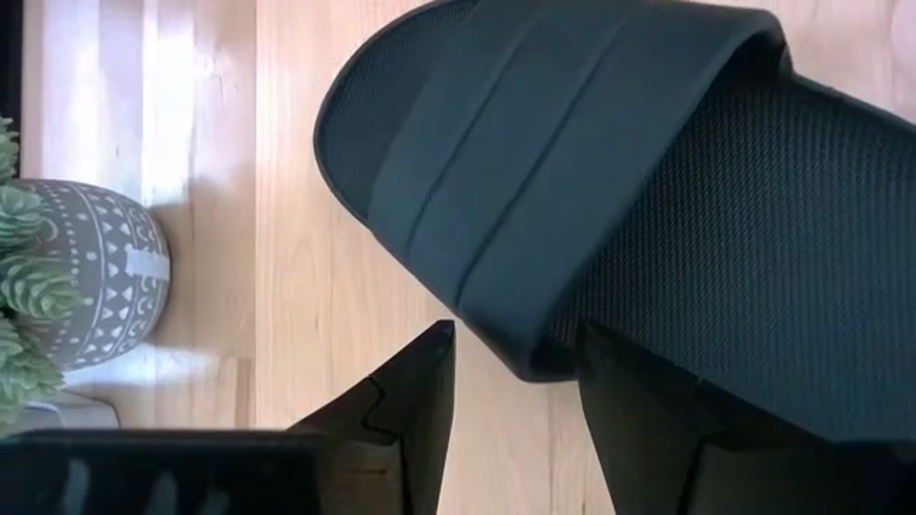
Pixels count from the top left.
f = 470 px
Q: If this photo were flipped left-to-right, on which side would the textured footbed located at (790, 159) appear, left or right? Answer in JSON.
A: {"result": "left"}
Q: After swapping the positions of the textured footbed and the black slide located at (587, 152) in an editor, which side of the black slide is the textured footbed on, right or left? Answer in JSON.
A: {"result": "left"}
